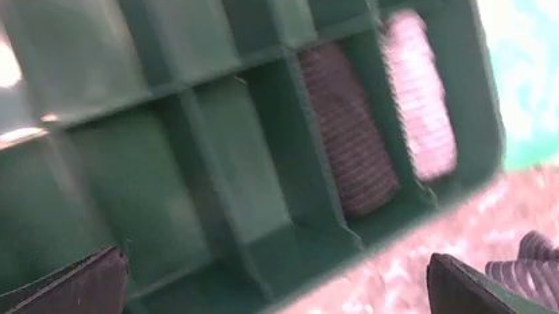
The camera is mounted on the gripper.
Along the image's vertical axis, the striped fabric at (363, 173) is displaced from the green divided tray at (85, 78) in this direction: down.
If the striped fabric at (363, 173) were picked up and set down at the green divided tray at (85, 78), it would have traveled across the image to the left.
